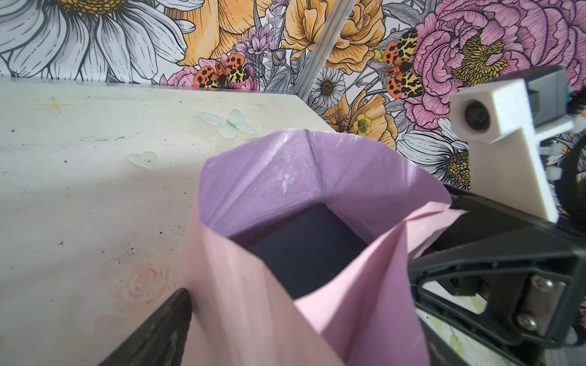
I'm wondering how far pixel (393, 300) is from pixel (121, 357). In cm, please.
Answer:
Between pixel (121, 357) and pixel (393, 300), the distance is 8.1 cm.
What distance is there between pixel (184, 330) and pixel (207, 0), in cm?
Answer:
Between pixel (184, 330) and pixel (207, 0), the distance is 50.7 cm.
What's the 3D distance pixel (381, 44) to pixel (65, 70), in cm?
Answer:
Measured in 3D, the distance from pixel (381, 44) to pixel (65, 70) is 69.1 cm.
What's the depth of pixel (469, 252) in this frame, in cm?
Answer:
Looking through the camera, pixel (469, 252) is about 12.2 cm away.
